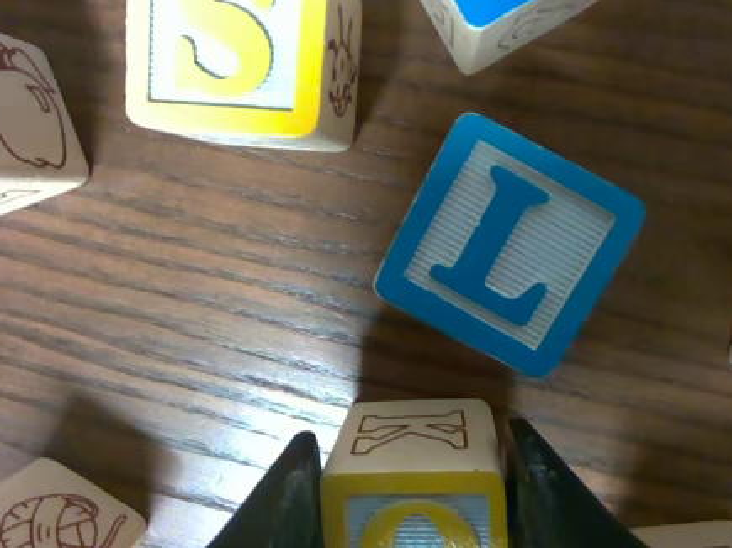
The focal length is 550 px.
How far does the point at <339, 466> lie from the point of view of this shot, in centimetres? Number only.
8.3
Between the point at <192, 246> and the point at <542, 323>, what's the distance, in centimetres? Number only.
7.4
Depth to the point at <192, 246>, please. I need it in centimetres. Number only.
11.6
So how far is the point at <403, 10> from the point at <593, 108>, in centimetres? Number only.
4.1
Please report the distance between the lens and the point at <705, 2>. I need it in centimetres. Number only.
9.5
